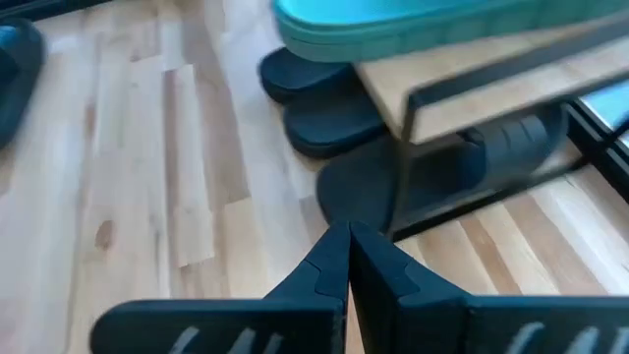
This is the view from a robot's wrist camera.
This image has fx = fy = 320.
**Question:** Depth order question: does pixel 600,272 come after pixel 45,135 going away from the camera?
a) Yes
b) No
**Answer:** b

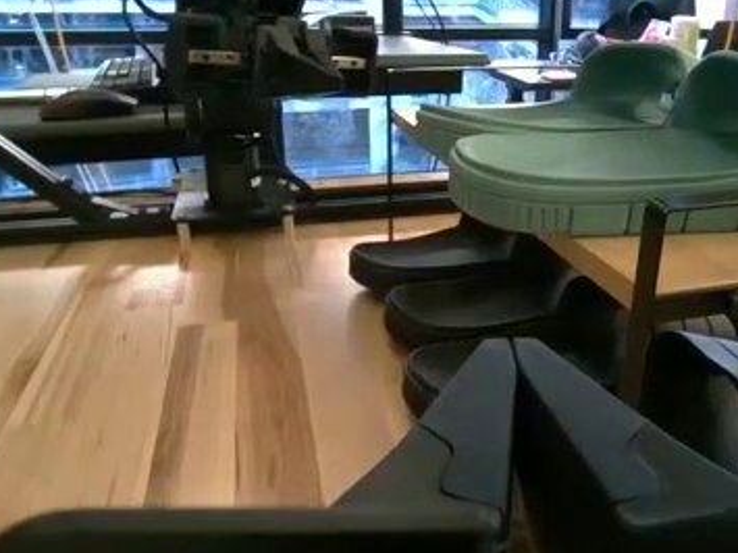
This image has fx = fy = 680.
**Question:** Depth order question: does pixel 23,25 come after pixel 73,246 going away from the camera?
a) Yes
b) No
**Answer:** a

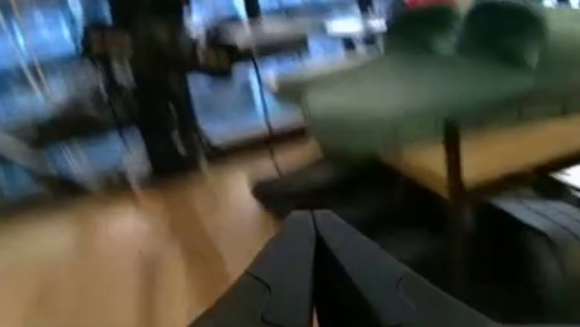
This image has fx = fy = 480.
**Question:** Depth order question: does pixel 288,245 come after pixel 498,191 going away from the camera?
a) Yes
b) No
**Answer:** b

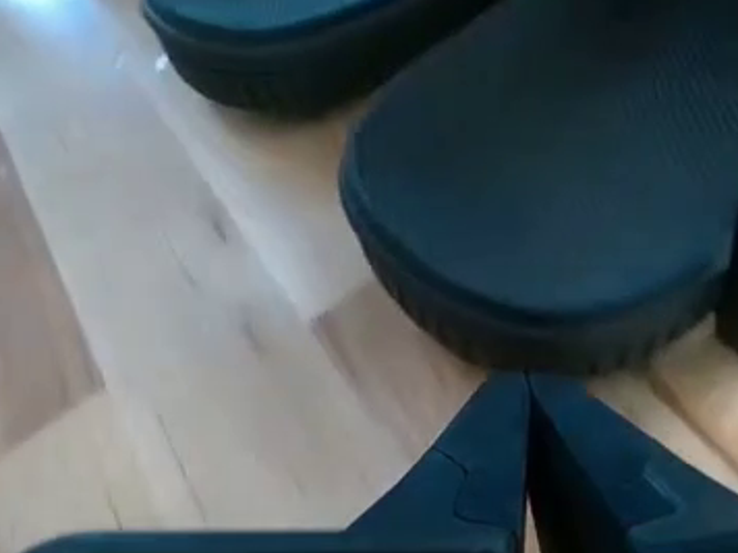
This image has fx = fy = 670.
**Question:** Depth order question: does pixel 146,160 come after pixel 295,79 going away from the camera?
a) Yes
b) No
**Answer:** a

